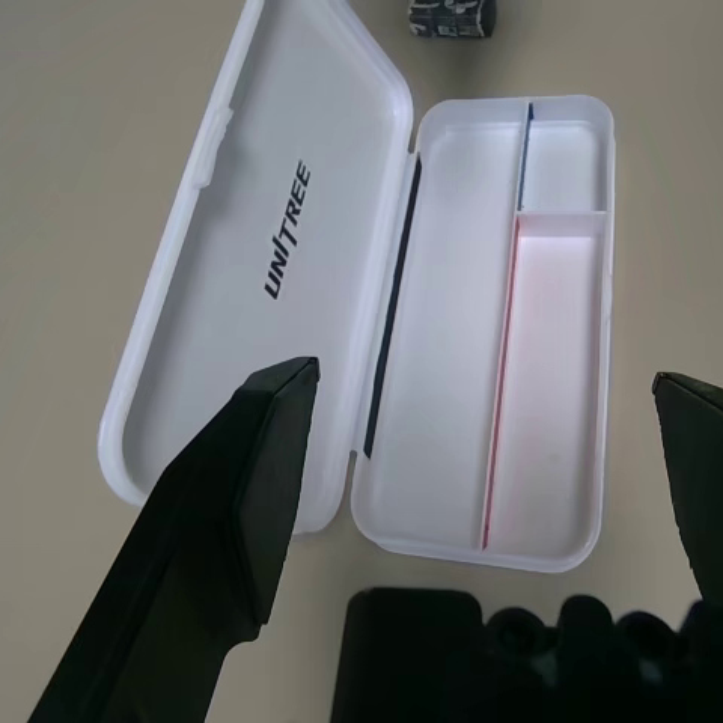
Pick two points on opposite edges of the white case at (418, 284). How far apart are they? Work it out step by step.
True size ≈ 15.7 cm
Opposite edges: (163, 238), (609, 320)
Apparent size = √((609 - 163)² + (320 - 238)²) = 453 px
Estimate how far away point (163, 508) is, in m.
0.078
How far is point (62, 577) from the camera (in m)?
0.229
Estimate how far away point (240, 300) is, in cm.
19.1
